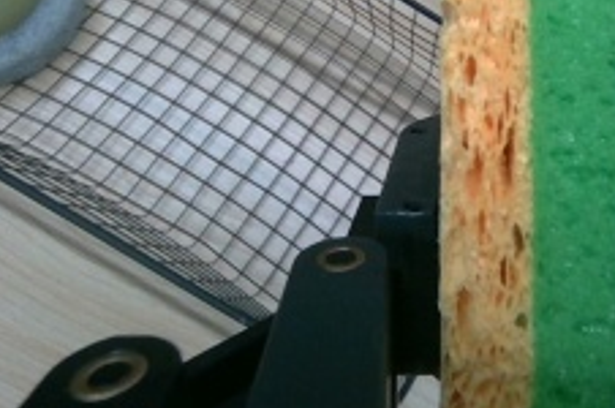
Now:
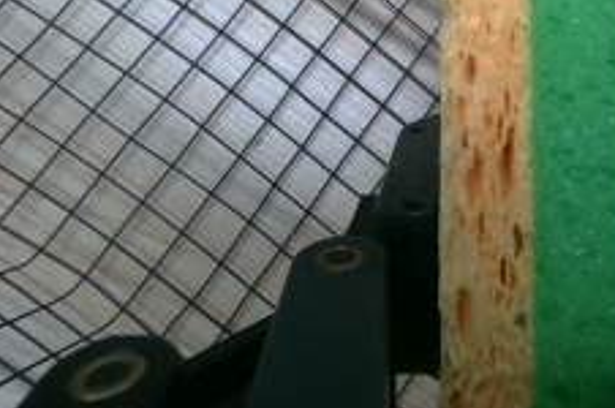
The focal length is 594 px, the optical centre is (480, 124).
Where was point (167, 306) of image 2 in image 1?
[244, 255]
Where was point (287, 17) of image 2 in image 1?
[305, 92]
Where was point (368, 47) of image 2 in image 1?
[353, 106]
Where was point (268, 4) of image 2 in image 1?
[294, 85]
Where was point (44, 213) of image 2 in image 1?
[173, 206]
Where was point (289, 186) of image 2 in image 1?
[311, 185]
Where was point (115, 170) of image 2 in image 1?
[212, 180]
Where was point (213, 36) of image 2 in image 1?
[264, 105]
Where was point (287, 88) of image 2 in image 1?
[307, 131]
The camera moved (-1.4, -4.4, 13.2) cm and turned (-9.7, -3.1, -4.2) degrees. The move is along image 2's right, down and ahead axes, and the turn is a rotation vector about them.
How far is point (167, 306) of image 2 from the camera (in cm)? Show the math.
Same point in image 1: (244, 255)
Lens distortion: small
Corrected for the turn = (244, 255) rotated by (9.7, 3.1, 4.2) degrees = (280, 135)
Parallax in y = 135 − 306 = -171 px
Pixels from centre = 135 − 124 = 11 px
Depth = (focal length × move down − pixels from centre × move ahead) / parallax = (594 × (-4.4) − 11 × 13.2) / (-171) = (-2613.6 − 145.2) / (-171) = -2758.8 / (-171) = 16.1 cm
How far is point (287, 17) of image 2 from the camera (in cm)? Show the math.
Same point in image 1: (305, 92)
Lens distortion: small
Corrected for the turn = (305, 92) rotated by (9.7, 3.1, 4.2) degrees = (342, -21)
Parallax in x = 342 − 287 = 55 px
Pixels from centre = 342 − 480 = -138 px
Depth = (focal length × move right − pixels from centre × move ahead) / parallax = (594 × (-1.4) − (-138) × 13.2) / 55 = (-831.6 − (-1821.6)) / 55 = 990 / 55 = 18.0 cm
